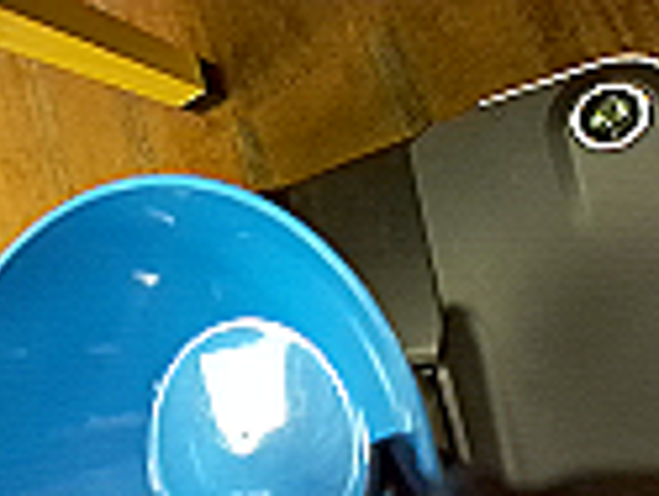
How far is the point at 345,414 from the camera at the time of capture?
17.1cm

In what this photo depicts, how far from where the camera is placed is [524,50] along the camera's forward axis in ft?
2.201

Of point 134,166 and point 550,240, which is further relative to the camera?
point 134,166

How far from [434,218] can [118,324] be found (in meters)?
0.328

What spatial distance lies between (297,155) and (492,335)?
0.550 metres

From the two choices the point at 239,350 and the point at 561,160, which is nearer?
the point at 239,350

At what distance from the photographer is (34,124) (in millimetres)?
1290

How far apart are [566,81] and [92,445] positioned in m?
0.425

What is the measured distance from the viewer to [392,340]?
0.132 metres

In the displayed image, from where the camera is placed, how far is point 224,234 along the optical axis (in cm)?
16.5

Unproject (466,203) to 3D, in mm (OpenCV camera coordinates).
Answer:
(127, -42, 439)

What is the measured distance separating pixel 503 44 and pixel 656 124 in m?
0.376

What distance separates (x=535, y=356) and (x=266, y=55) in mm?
734

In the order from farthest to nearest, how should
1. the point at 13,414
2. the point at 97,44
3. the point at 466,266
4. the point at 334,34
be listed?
the point at 334,34
the point at 97,44
the point at 466,266
the point at 13,414

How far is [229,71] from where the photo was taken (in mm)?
940

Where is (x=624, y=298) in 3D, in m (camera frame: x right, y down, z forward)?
(0.232, 0.039, 0.371)

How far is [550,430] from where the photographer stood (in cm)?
38.4

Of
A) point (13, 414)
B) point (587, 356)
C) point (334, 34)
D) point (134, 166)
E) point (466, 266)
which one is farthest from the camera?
point (134, 166)

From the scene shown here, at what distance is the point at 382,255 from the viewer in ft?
1.685

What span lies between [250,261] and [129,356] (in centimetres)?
6.7

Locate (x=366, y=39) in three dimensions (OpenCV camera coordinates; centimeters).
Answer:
(6.2, -34.8, 79.3)

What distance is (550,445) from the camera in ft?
1.257

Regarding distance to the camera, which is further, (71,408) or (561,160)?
(561,160)
